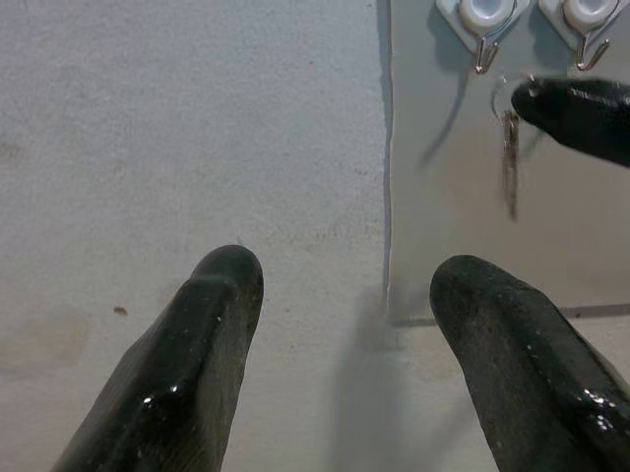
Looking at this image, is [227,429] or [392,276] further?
[392,276]

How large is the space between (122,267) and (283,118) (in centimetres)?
15.1

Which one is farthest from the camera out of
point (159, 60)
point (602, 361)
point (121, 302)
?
point (121, 302)

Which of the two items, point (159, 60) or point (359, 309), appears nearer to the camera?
point (159, 60)

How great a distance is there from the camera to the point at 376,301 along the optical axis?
0.995ft

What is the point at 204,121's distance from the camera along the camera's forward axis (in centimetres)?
24.8

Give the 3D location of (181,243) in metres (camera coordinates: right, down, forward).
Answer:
(-0.094, 0.005, 0.274)

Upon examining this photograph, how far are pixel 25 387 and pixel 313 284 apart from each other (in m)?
0.236

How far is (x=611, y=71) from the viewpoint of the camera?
0.252 metres

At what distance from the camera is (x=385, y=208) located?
0.901ft

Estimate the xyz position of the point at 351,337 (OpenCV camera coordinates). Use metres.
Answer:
(0.025, 0.079, 0.314)

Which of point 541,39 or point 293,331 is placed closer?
point 541,39

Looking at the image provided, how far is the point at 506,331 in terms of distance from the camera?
0.069 meters

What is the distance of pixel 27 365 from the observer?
30.2 centimetres

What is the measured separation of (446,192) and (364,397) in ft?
0.598

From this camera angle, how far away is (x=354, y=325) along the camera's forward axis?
31.0 cm

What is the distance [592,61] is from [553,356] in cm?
26.3

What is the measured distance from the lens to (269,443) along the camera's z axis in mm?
342

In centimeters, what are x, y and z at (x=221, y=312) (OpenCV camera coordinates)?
(-1.7, 1.3, 7.0)

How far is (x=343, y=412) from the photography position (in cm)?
33.8

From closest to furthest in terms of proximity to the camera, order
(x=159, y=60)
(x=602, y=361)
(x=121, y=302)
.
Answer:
(x=602, y=361), (x=159, y=60), (x=121, y=302)

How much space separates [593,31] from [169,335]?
0.959ft

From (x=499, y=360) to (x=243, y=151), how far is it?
0.705 ft
